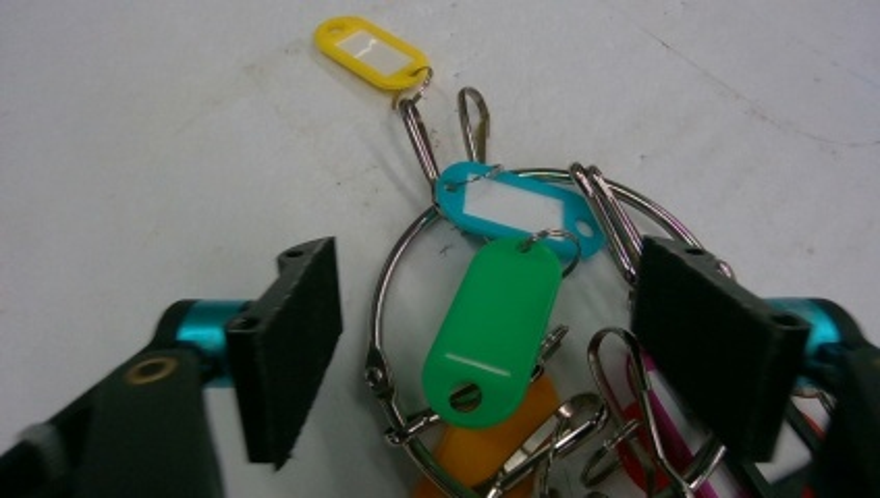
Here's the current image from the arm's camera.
(1) How broad is the green tag @ (486, 343)?
Solution: roughly 0.8 inches
(2) Need to know the nearer one: the blue tag @ (499, 204) or the green tag @ (486, 343).
Solution: The green tag is closest.
